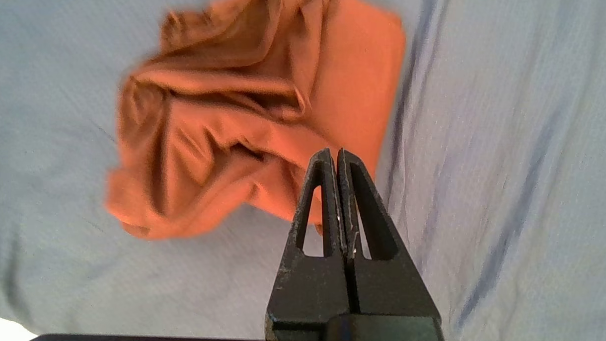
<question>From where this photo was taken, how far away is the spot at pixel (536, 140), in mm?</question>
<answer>~311 millimeters</answer>
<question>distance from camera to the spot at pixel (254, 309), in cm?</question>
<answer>~31.9 centimeters</answer>
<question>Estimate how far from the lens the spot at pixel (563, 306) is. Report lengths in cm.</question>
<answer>~29.9 centimeters</answer>
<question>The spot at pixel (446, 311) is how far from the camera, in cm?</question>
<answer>~30.6 centimeters</answer>
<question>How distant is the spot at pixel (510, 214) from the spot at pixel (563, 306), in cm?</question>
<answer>~9.9 centimeters</answer>
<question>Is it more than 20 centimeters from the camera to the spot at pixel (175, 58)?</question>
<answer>Yes</answer>
